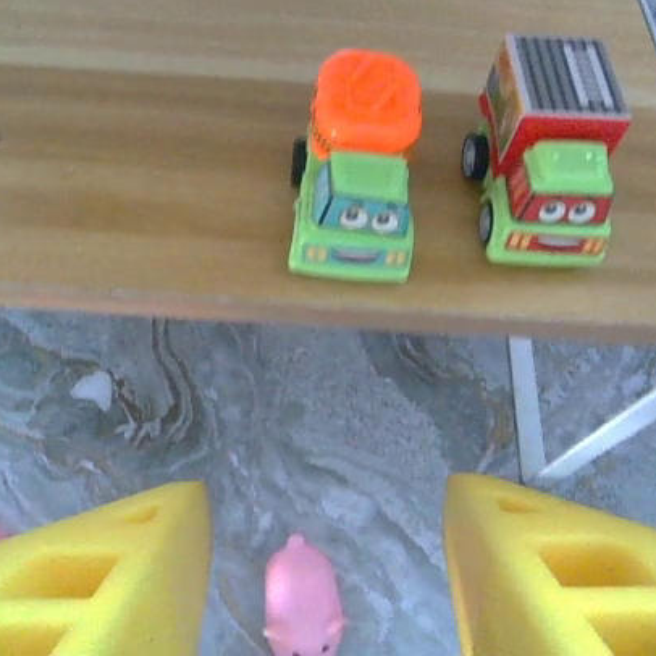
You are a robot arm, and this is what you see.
Which way should I push the red truck at 548,172 to get it closer to the orange-topped truck at 356,188: left or right, from the camera's view?
=> Left
Which direction would be a mistaken instruction for sliding from the red truck at 548,172 over to the orange-topped truck at 356,188 in this image, left or right?
=> Right
